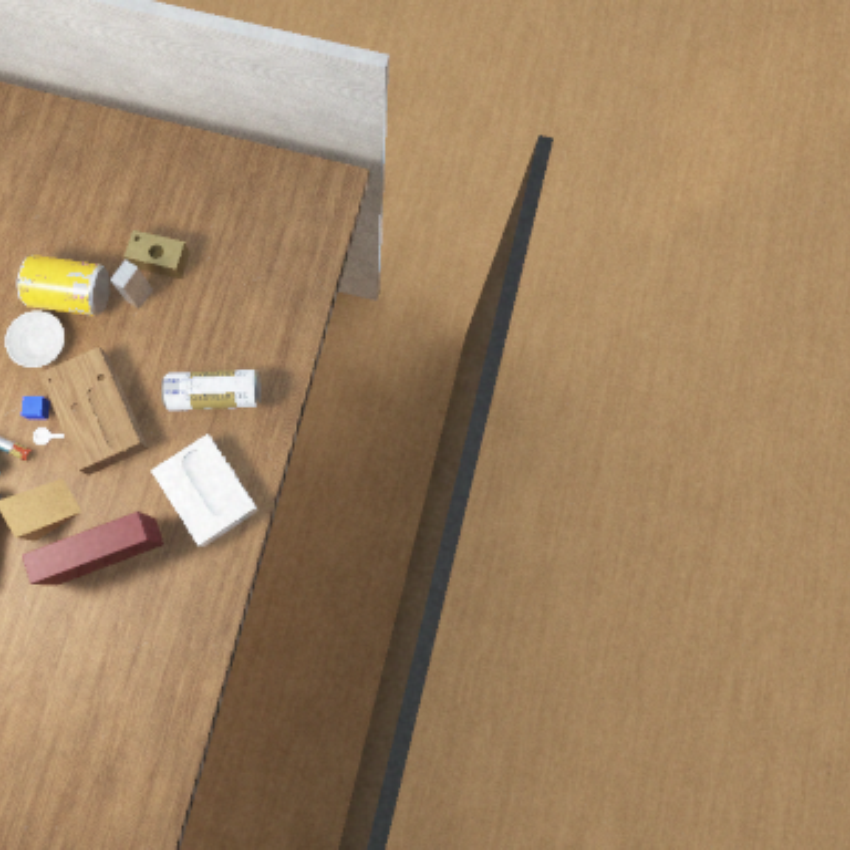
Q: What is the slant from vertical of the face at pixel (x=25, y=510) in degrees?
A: 48°
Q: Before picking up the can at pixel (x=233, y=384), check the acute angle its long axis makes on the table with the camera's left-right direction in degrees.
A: 4°
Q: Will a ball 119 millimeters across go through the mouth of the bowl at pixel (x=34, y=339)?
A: no
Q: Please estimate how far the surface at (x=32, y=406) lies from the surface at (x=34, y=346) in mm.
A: 101 millimeters
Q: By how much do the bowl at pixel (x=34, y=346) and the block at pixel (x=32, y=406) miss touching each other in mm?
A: 44 millimeters
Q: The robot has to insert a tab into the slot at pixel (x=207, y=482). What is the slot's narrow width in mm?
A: 39 millimeters
